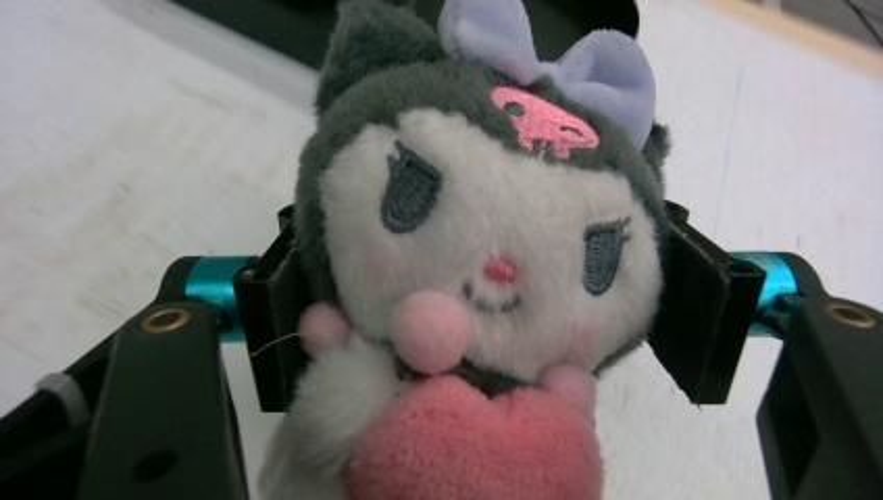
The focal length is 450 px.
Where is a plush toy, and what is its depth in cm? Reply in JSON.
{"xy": [482, 223], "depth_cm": 6.7}
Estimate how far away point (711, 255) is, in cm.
8.1
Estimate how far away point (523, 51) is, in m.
0.078
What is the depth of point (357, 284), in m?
0.073
